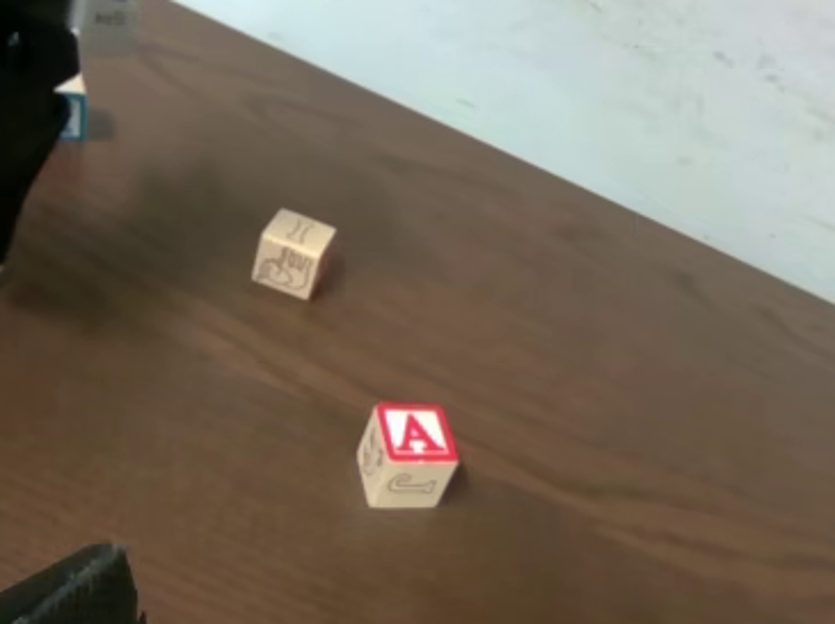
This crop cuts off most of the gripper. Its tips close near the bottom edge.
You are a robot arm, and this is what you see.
**Forward distance along the gripper's pointing direction, fingertips to the block at (408, 446) in cm?**
17cm

**Relative to the hand, does the block at (408, 446) fall on the left or right?**
left

